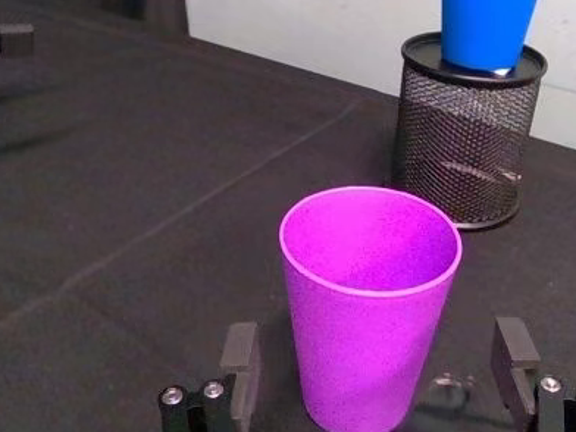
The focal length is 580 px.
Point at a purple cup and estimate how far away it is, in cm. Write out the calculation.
Pixel: (372, 254)
Edges: (362, 187), (397, 426)
Size in the image = √((397 − 362)² + (426 − 187)²) = 242 px
Physical size ≈ 9.4 cm
Distance from the camera = focal length × physical size / size in the image = 580 × 9.4 / 242 = 22.5 cm
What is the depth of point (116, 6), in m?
0.967
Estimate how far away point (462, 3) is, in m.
0.309
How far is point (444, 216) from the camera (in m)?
0.214
